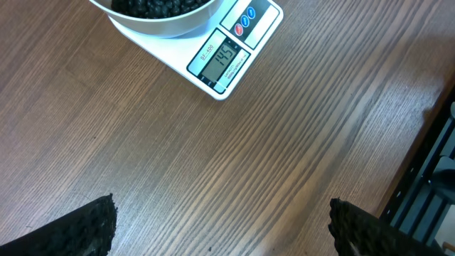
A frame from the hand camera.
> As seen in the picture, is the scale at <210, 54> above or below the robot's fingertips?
The scale at <210, 54> appears above the robot's fingertips in the picture.
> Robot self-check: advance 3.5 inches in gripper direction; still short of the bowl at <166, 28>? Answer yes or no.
yes
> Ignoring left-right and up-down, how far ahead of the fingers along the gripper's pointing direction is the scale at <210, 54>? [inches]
8.9 inches.
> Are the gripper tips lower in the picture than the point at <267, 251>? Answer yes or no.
No.
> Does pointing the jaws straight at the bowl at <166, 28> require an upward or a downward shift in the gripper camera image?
Up from the camera's view.
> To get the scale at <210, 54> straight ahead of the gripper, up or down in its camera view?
Nudge it up.
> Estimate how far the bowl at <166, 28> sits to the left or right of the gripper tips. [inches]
2.3 inches left.
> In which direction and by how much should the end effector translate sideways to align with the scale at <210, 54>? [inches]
Roughly 0.9 inches left.
